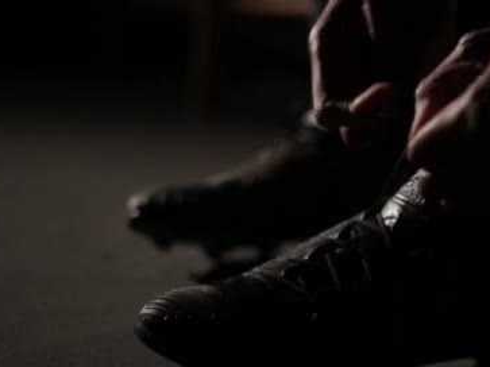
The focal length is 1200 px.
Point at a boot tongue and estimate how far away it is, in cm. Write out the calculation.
Pixel: (406, 204)
Endpoints: (385, 224), (425, 177)
Span in pixels = √((425 - 385)² + (224 - 177)²) = 62 px
Physical span ≈ 4.0 cm
Depth = focal length · physical span / span in pixels = 1200 · 4.0 / 62 = 77.4 cm
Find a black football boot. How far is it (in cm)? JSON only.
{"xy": [374, 296], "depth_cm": 76.6}
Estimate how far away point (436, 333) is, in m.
0.78
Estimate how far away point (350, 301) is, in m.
0.76
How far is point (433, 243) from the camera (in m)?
0.77
